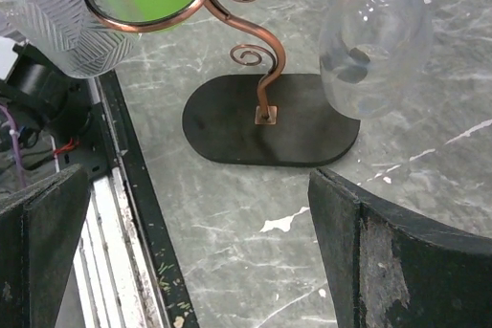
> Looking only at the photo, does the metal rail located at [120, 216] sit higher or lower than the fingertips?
Lower
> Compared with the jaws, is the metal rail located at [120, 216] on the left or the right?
Left
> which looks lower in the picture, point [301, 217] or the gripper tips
Point [301, 217]
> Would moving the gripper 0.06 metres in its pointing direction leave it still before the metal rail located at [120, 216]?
Yes
